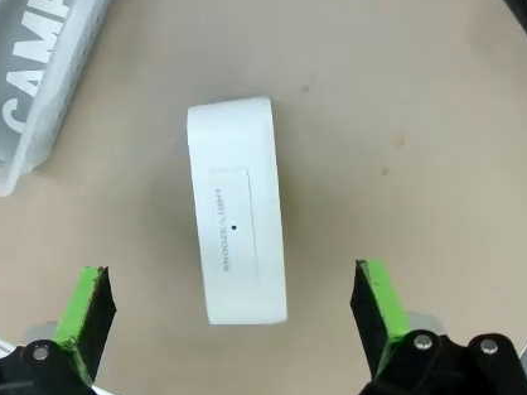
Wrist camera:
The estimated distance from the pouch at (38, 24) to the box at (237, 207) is 167 mm.
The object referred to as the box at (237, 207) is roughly 131 mm long.
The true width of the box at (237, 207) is 46 mm.
